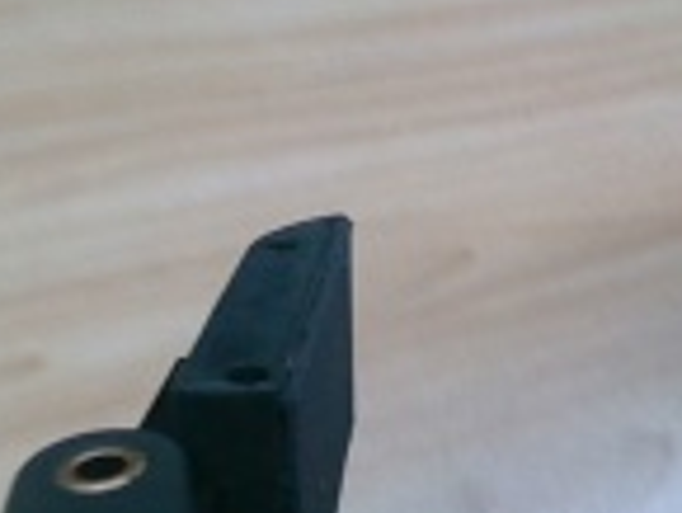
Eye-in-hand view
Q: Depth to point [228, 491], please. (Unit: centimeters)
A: 7.7
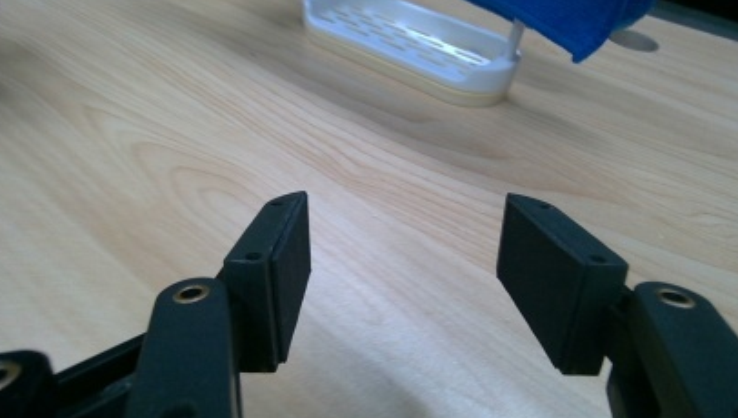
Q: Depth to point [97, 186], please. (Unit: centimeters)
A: 18.3
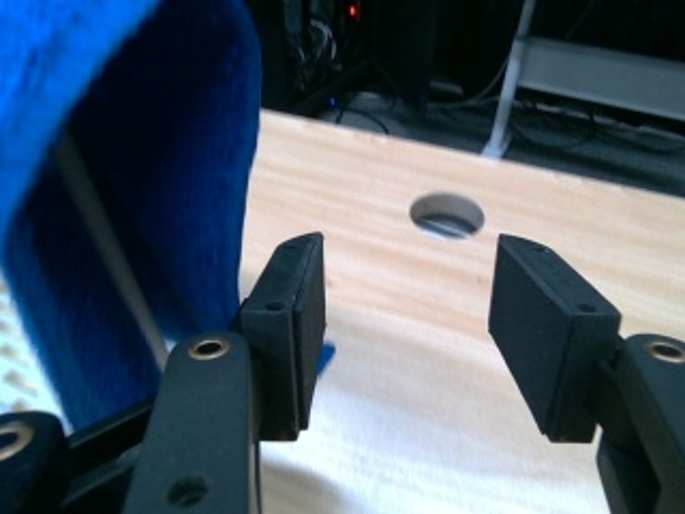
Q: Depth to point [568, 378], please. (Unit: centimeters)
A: 7.5
